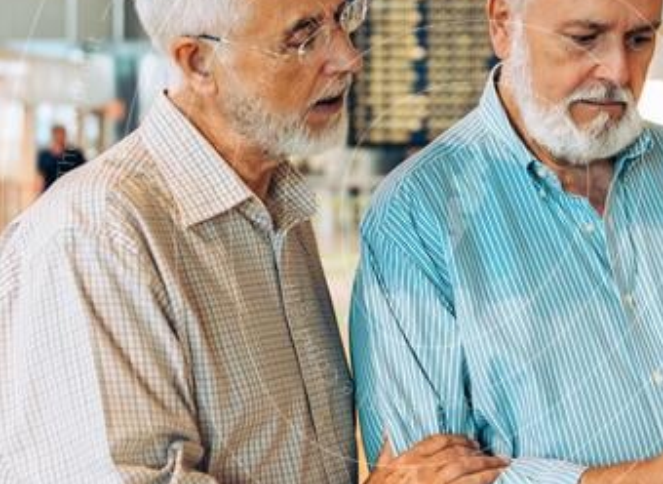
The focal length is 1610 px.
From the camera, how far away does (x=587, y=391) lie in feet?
6.44

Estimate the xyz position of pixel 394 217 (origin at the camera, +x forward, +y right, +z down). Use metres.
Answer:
(1.95, 0.08, -0.03)

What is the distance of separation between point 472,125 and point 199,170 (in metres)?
0.42

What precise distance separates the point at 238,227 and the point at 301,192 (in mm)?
121

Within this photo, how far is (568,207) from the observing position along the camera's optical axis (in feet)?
6.65

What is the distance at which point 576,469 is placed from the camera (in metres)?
1.83

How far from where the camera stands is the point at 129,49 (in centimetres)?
366

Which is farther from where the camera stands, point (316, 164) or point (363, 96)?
point (316, 164)

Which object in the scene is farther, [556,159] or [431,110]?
[431,110]

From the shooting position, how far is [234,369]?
5.93ft

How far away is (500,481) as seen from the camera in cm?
186

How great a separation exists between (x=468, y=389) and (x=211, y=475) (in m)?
0.35

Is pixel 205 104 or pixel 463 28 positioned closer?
pixel 205 104

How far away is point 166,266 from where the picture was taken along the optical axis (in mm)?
1734

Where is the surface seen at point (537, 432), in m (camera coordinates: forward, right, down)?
(1.95, 0.25, 0.23)

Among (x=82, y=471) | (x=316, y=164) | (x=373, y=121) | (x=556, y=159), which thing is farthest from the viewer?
(x=316, y=164)

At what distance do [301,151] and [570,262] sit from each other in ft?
1.28

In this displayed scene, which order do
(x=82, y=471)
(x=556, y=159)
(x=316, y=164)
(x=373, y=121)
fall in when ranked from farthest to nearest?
(x=316, y=164)
(x=373, y=121)
(x=556, y=159)
(x=82, y=471)

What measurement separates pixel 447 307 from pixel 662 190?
36cm

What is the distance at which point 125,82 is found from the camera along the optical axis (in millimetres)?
11706

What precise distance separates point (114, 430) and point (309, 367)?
29 cm

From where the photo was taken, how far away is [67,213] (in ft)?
5.65

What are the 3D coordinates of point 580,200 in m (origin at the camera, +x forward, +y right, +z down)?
(2.02, 0.31, -0.05)
